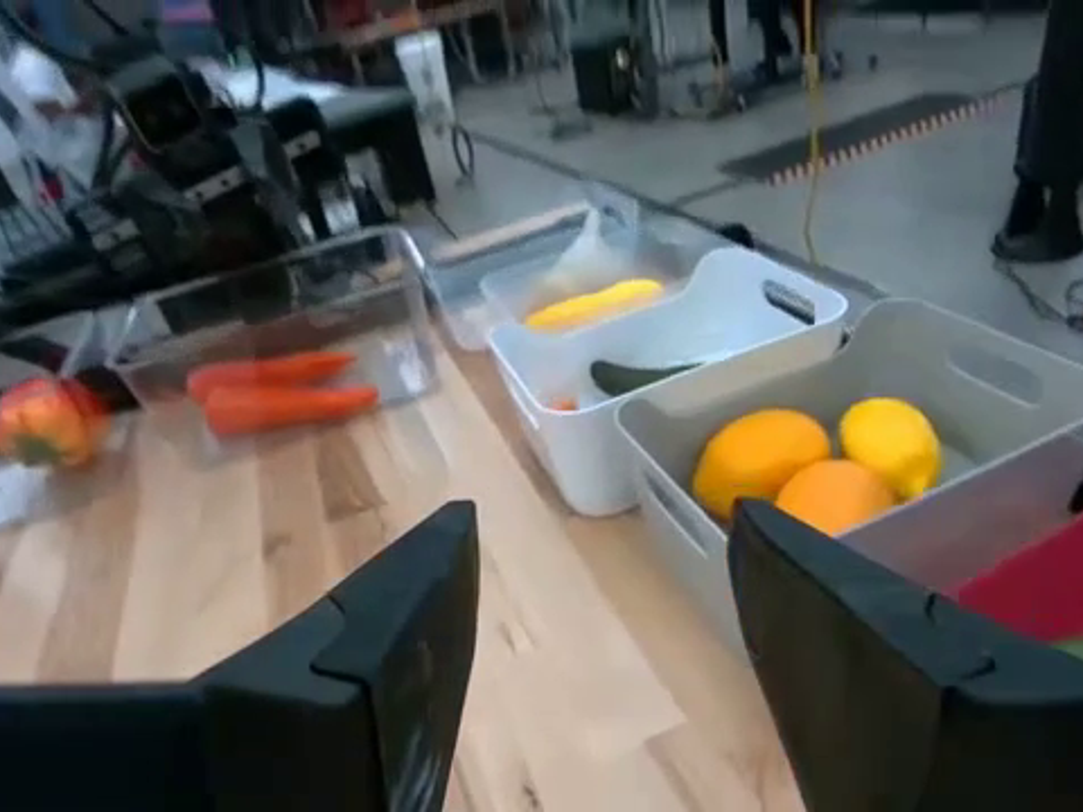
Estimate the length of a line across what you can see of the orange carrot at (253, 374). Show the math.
True span: about 12.6 cm
Edges: (187, 386), (354, 356)
Span in pixels = sqrt((354 - 187)^2 + (386 - 356)^2) = 170 px
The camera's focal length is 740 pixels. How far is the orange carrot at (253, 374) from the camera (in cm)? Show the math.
Distance = focal length * true span / span in pixels = 740 * 12.6 / 170 = 54.8 cm
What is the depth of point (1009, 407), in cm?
37.2
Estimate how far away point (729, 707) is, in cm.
31.3
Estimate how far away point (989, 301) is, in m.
2.218
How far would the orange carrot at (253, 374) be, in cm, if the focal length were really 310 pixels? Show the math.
Distance = focal length * true span / span in pixels = 310 * 12.6 / 170 = 23.0 cm
